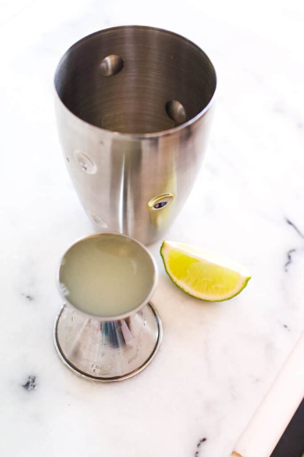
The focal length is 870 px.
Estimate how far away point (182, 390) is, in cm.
50.0
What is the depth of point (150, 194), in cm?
50.0
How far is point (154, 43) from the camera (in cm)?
54.4
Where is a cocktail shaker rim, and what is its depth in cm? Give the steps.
Position in the image: (138, 135)
Endpoints: (56, 69), (210, 105)
Size in pixels = sqrt((210 - 56)**2 + (105 - 69)**2) = 158 px
Physical size ~ 8.5 cm
Depth = focal length * physical size / size in pixels = 870 * 8.5 / 158 = 46.8 cm
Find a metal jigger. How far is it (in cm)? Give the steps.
Position in the image: (108, 336)
Endpoints: (58, 353), (159, 320)
Size in pixels = sqrt((159 - 58)**2 + (353 - 320)**2) = 106 px
Physical size ~ 6.2 cm
Depth = focal length * physical size / size in pixels = 870 * 6.2 / 106 = 50.9 cm
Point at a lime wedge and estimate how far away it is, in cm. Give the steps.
Position in the image: (203, 272)
Endpoints: (160, 254), (242, 288)
Size in pixels = sqrt((242 - 160)**2 + (288 - 254)**2) = 89 px
Physical size ~ 5.4 cm
Depth = focal length * physical size / size in pixels = 870 * 5.4 / 89 = 52.8 cm
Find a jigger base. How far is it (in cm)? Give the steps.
Position in the image: (102, 379)
Endpoints: (55, 346), (160, 345)
Size in pixels = sqrt((160 - 55)**2 + (346 - 345)**2) = 105 px
Physical size ~ 6.2 cm
Depth = focal length * physical size / size in pixels = 870 * 6.2 / 105 = 51.4 cm
